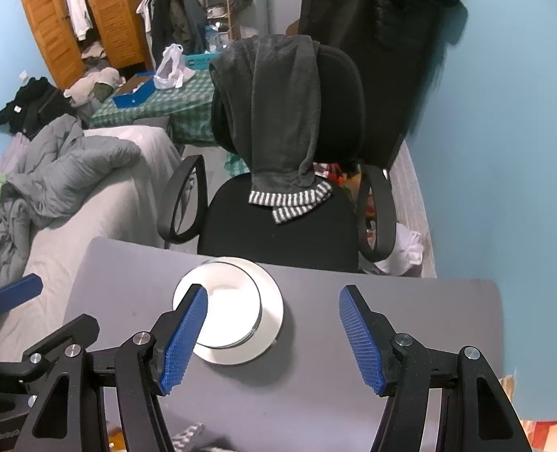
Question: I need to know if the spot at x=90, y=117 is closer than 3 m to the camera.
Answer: Yes.

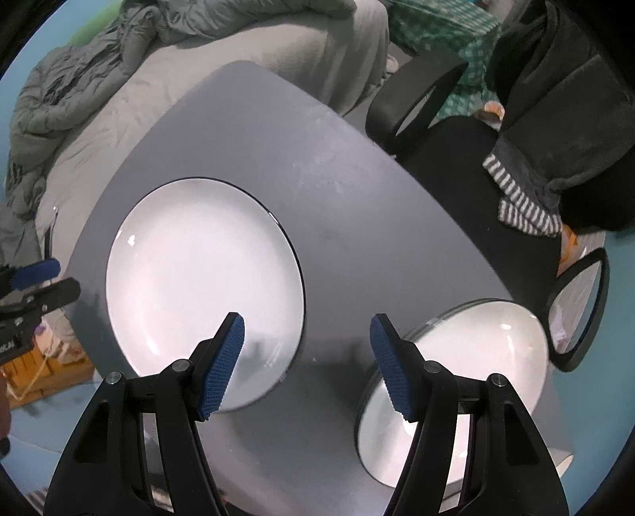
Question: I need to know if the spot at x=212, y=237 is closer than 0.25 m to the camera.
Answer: Yes.

